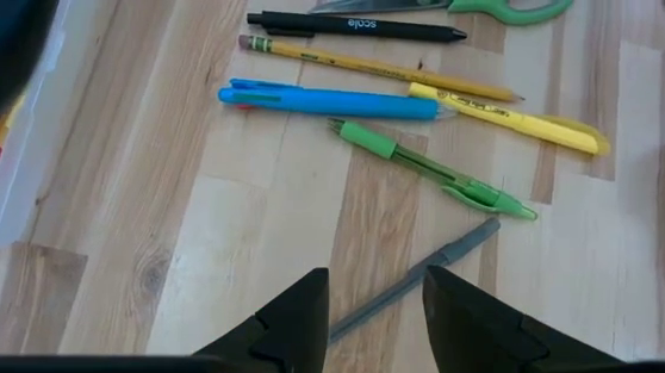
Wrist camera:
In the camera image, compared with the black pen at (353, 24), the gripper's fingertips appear lower.
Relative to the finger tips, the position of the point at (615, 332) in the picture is lower.
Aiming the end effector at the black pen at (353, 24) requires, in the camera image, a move up.
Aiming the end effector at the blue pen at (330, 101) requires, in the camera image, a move up.
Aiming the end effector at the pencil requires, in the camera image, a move up.
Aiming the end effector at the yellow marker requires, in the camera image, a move up.
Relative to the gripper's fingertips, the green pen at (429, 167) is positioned 43 millimeters right, 3 millimeters up and 140 millimeters forward.
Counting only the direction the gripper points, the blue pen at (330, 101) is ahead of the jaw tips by 148 millimeters.
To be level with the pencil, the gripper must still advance 172 millimeters.
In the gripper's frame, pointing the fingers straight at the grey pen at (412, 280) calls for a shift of 30 millimeters right and 57 millimeters down.
